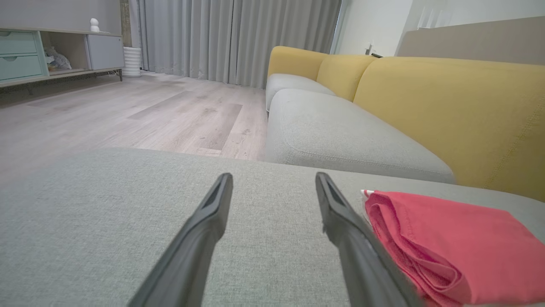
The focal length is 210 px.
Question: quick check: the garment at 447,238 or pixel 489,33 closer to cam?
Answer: Going with the garment at 447,238.

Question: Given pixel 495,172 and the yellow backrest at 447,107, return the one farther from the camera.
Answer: The yellow backrest at 447,107, it's more distant.

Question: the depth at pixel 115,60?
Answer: The depth is 2161 millimetres.

